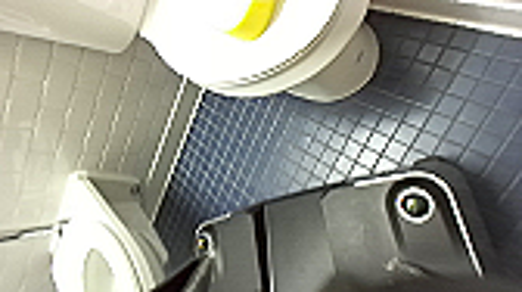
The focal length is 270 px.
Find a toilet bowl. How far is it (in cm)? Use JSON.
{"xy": [107, 250], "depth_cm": 82.9}
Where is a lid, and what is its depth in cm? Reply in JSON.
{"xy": [215, 57], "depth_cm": 53.5}
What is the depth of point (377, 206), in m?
0.497
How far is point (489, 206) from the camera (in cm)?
61.5
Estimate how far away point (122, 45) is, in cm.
78.0
